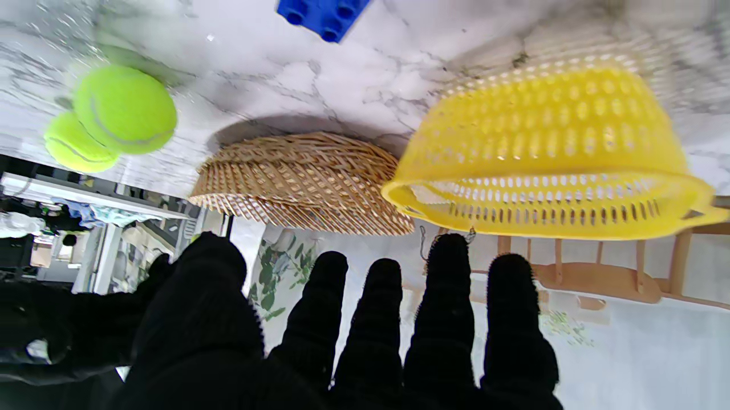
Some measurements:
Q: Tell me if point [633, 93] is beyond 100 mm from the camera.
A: yep
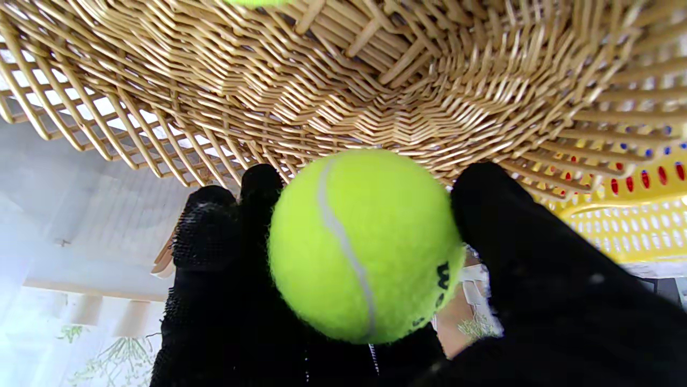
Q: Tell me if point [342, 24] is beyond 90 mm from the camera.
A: yep
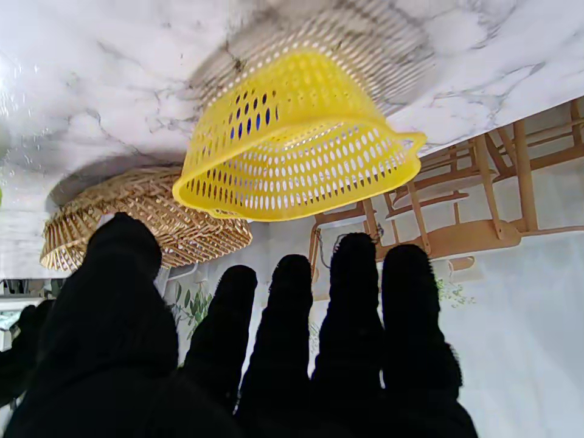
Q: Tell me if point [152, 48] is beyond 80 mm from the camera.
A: yep
